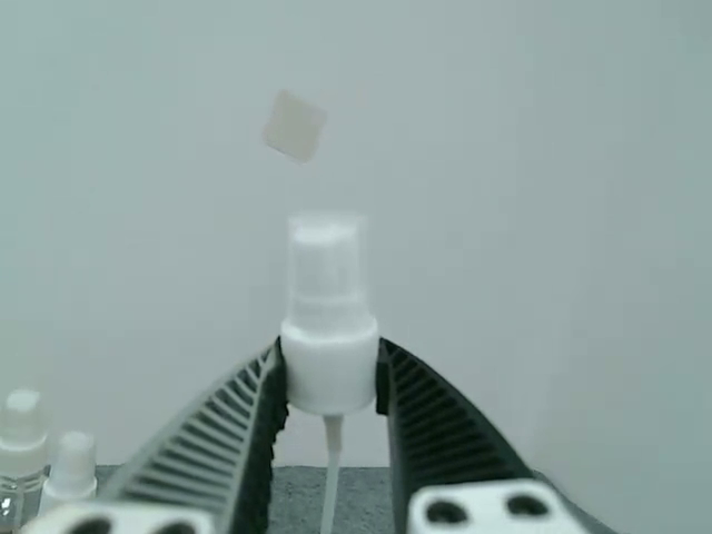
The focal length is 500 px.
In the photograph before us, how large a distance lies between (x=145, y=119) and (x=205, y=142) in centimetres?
5.6

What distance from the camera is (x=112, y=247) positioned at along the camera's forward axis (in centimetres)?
48.7

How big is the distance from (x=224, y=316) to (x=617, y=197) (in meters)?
0.51

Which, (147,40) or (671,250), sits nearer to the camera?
(147,40)

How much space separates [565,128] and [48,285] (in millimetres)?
576

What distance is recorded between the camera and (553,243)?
0.64m

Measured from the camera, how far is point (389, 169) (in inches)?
21.28

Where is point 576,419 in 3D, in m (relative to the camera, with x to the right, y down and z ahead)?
(0.318, 0.212, 0.718)

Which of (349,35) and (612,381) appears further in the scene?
(612,381)

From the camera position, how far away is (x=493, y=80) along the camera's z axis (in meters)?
0.54

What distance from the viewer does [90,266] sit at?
0.48 metres

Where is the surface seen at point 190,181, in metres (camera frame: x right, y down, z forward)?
(-0.159, -0.087, 0.490)

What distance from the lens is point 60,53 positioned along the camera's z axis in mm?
436

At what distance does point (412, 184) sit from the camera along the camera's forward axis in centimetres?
55.4

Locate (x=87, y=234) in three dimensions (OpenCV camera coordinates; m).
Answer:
(-0.252, -0.035, 0.477)

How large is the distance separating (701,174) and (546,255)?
0.20 metres

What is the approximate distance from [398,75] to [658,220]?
0.39 meters

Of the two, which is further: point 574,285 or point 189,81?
point 574,285

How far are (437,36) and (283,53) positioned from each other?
0.16 meters

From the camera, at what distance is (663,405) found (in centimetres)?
65.2

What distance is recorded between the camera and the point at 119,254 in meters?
0.49
